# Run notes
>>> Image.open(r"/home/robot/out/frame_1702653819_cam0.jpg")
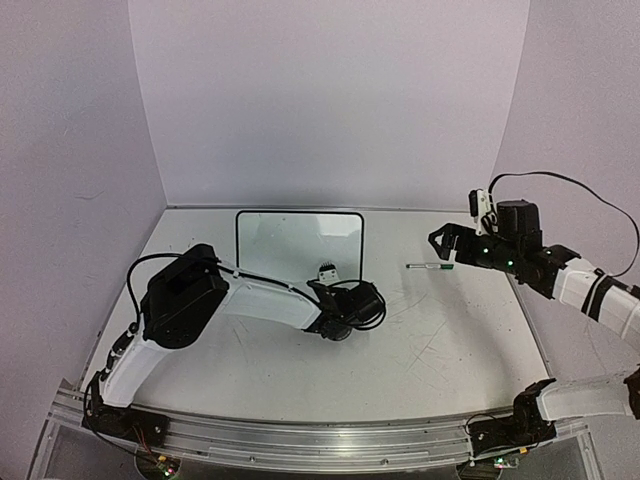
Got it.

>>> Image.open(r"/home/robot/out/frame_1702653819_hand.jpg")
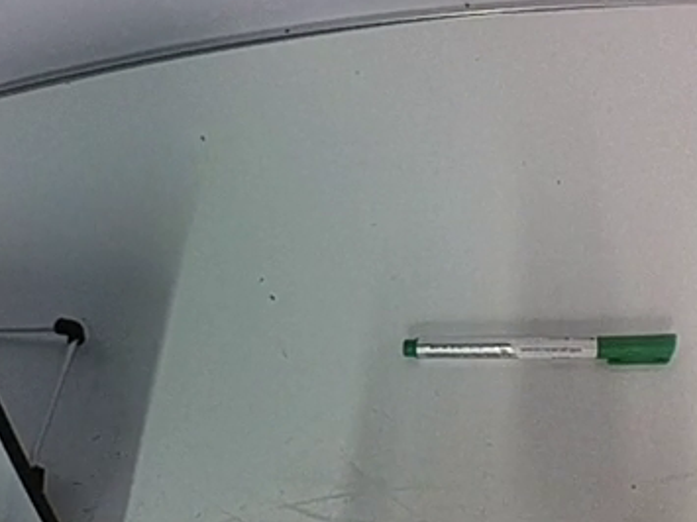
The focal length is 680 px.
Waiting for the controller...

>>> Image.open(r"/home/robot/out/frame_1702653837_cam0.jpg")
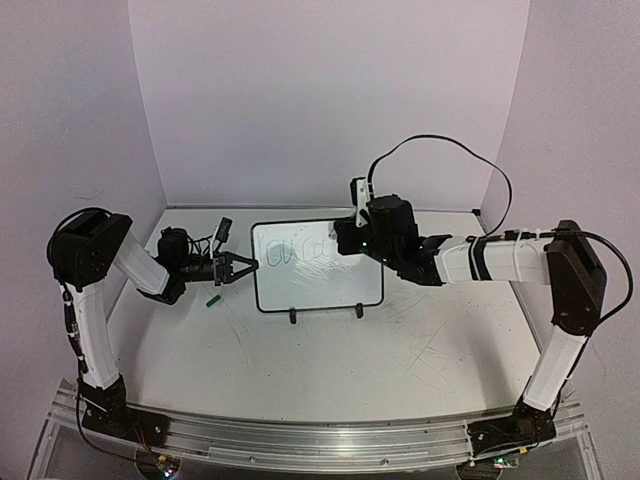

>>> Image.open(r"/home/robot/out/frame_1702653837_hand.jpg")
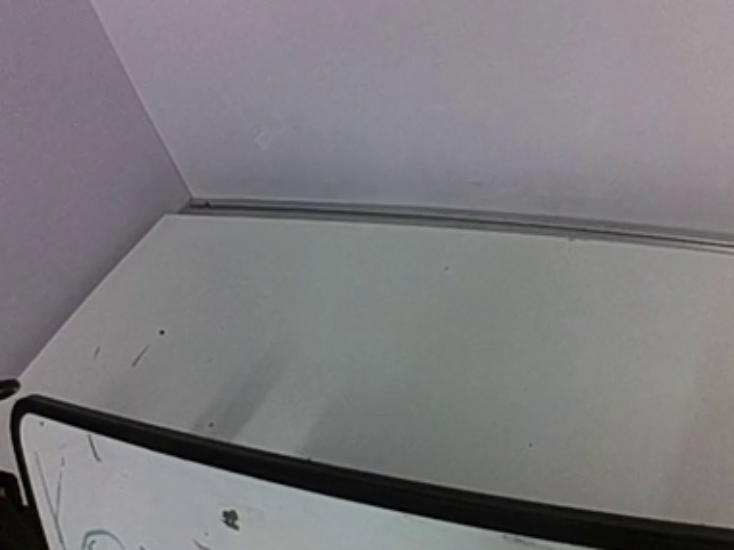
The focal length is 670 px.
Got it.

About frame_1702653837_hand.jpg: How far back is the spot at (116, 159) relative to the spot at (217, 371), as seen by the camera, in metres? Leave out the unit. 0.210
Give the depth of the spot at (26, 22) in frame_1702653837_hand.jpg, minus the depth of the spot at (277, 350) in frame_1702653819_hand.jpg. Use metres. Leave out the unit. 0.221
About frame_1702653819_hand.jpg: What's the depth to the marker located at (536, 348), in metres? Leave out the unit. 0.332
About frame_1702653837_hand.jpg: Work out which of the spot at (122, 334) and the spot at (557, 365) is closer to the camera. spot at (557, 365)
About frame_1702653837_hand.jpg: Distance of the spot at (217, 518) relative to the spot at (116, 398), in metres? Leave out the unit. 0.399
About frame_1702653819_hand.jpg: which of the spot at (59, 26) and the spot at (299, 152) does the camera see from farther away spot at (59, 26)
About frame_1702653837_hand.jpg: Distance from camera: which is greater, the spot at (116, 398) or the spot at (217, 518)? spot at (116, 398)
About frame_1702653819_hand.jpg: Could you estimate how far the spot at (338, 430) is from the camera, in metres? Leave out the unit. 0.338
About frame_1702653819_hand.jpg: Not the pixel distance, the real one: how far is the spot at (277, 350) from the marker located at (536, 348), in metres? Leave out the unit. 0.141
